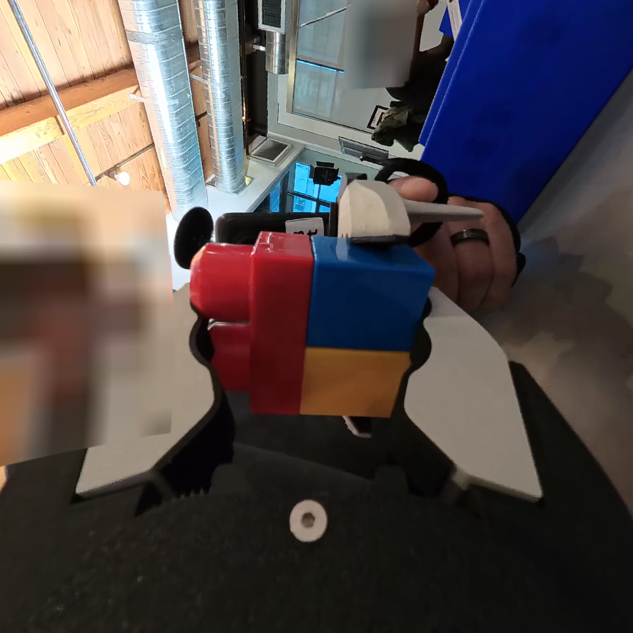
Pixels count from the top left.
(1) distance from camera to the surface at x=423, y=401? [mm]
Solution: 75
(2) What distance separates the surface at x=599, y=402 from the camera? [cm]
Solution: 13.9
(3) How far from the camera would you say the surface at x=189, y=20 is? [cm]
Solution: 312.9
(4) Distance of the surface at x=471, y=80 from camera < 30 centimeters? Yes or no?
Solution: yes
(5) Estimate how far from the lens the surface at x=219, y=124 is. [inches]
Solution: 129.4
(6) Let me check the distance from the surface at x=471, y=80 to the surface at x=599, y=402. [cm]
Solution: 21.0
